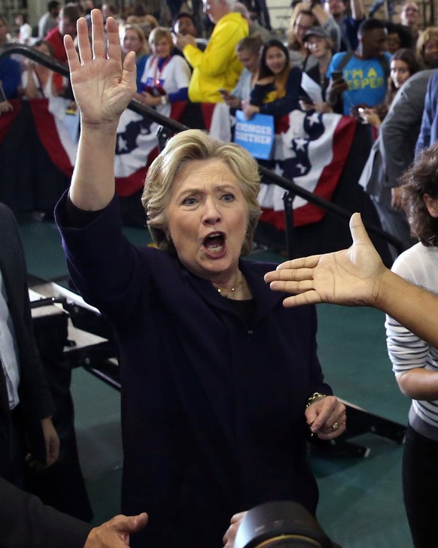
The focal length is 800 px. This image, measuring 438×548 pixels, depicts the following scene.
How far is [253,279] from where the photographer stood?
1.93 metres

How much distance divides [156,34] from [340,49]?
5.65 feet

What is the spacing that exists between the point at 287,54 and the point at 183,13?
2694 millimetres

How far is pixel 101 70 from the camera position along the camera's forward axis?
1.63 meters

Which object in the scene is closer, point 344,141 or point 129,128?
point 344,141

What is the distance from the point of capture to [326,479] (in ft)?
11.2

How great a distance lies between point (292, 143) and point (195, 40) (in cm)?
182

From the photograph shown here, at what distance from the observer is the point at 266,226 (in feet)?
22.4

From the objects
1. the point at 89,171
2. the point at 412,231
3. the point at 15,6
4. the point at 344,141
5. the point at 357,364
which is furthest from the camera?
the point at 15,6

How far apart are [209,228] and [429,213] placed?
1.99 ft

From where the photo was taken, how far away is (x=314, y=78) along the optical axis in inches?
251

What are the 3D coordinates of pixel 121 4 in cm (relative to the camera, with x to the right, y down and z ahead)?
(-197, -545, 1623)

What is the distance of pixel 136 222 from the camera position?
794 cm

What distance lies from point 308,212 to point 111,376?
119 inches

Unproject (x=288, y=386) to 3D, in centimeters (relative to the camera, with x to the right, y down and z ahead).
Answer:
(16, 26, 185)

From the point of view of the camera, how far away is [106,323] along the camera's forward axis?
3115mm

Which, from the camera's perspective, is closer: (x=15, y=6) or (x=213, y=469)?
(x=213, y=469)

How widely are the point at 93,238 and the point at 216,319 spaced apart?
1.16 feet

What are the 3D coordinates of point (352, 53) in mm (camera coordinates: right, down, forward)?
(993, -1639, 5984)

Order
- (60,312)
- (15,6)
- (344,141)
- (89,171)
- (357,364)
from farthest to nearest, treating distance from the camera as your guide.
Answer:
(15,6) → (344,141) → (357,364) → (60,312) → (89,171)

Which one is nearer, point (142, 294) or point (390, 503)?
point (142, 294)

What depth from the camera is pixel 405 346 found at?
6.63 ft

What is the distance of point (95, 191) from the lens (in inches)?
63.1
